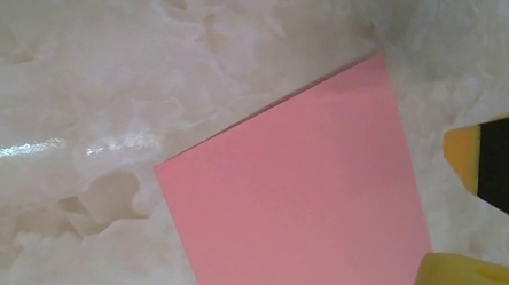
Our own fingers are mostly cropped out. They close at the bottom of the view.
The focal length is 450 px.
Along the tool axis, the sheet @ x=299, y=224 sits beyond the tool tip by 5.9 inches.
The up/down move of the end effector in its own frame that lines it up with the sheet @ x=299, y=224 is 4.6 inches down.
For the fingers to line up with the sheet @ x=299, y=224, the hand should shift 2.6 inches to the right.
